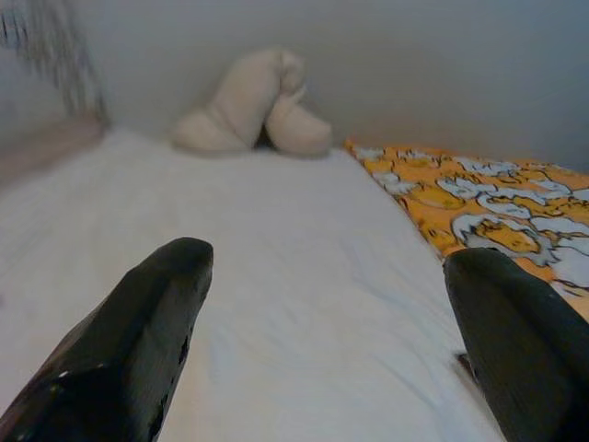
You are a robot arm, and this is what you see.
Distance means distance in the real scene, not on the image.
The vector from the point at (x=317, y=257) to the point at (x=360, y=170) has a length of 53.9 cm.
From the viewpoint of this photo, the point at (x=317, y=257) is 59.1 cm away.
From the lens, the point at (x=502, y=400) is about 7.7 cm away.
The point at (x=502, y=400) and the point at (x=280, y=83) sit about 112.9 cm from each other.
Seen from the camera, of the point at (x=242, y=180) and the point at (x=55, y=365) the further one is the point at (x=242, y=180).
